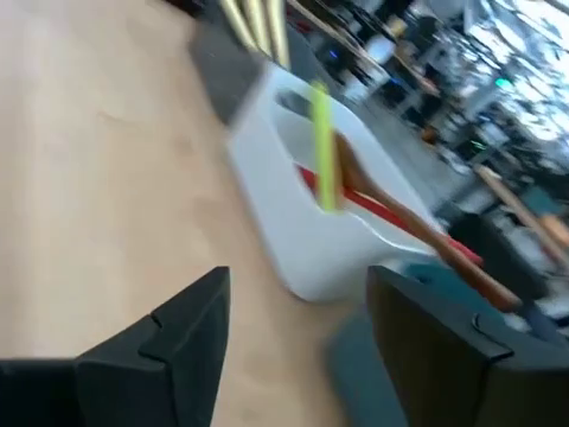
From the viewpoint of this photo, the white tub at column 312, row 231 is 26.3 cm away.
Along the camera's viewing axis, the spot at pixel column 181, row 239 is 24.5 cm out.
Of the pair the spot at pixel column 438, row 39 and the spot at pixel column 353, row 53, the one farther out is the spot at pixel column 438, row 39.
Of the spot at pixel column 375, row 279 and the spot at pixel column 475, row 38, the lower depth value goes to the spot at pixel column 375, row 279.
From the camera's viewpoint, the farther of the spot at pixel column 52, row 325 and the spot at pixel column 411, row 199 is the spot at pixel column 411, row 199.
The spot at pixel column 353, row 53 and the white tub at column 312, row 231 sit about 274.0 cm from each other.
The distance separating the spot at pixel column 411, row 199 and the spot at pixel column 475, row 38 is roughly 503.1 cm.
